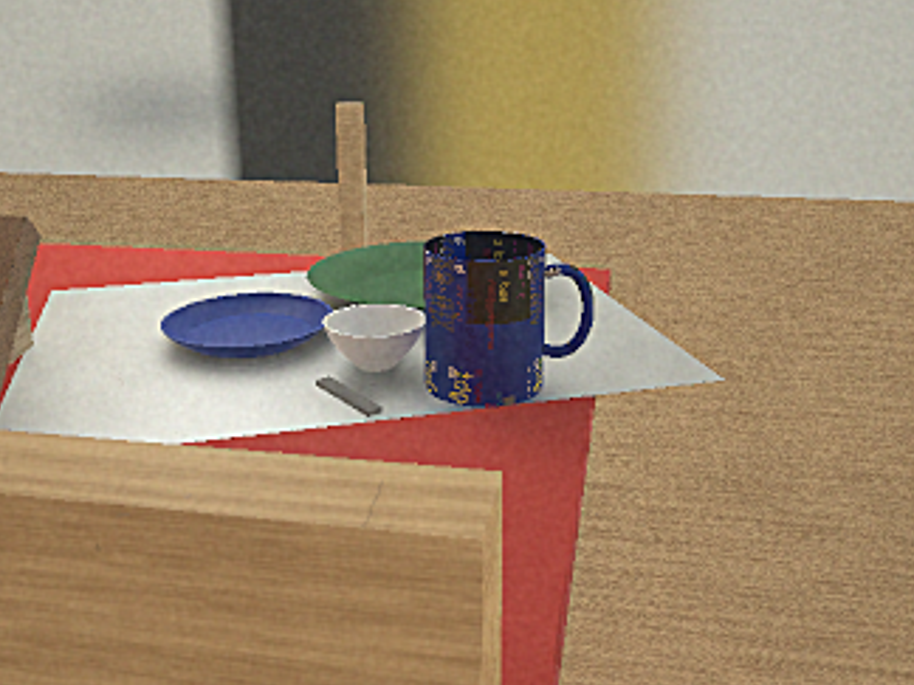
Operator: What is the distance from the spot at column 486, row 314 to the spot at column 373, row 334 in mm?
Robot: 165 millimeters
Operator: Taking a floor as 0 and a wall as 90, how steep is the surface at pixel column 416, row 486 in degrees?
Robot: 0°
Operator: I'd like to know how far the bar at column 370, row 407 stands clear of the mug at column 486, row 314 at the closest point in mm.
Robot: 49 millimeters
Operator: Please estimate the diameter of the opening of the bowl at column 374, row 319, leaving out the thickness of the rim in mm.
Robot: 83 millimeters
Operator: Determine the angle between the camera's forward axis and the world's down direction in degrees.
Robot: 70°
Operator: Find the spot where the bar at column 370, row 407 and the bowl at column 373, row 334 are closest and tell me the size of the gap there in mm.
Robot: 23 millimeters
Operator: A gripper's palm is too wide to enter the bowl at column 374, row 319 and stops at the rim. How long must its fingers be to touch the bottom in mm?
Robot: 32 millimeters
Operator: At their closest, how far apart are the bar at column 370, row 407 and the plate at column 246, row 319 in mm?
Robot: 62 millimeters
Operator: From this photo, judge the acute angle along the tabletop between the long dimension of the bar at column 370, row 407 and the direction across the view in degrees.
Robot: 52°
